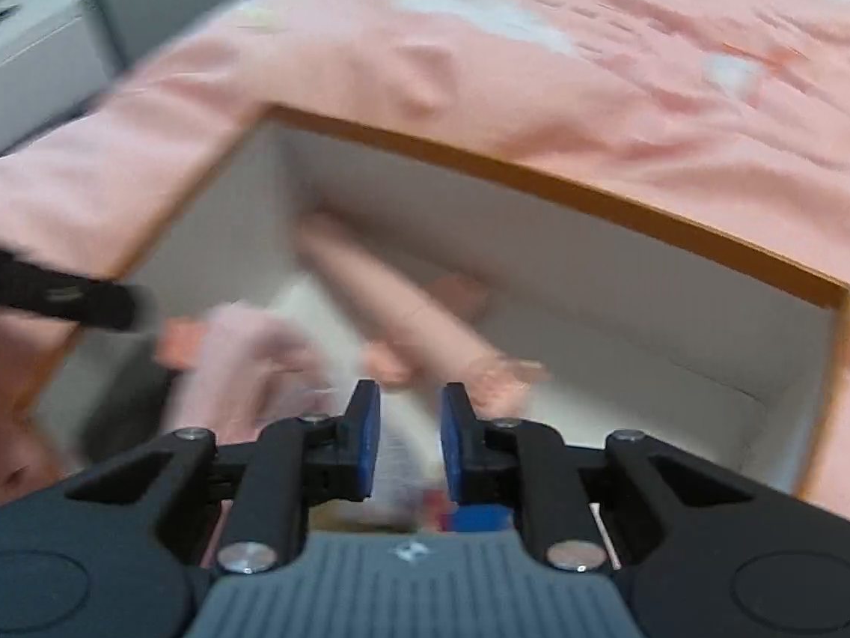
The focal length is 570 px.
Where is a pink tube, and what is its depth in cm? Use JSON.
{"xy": [424, 334], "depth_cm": 28.1}
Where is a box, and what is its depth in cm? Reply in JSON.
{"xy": [661, 324], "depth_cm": 25.1}
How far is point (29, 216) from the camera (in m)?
0.274
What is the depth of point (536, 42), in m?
0.403
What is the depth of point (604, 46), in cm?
46.5
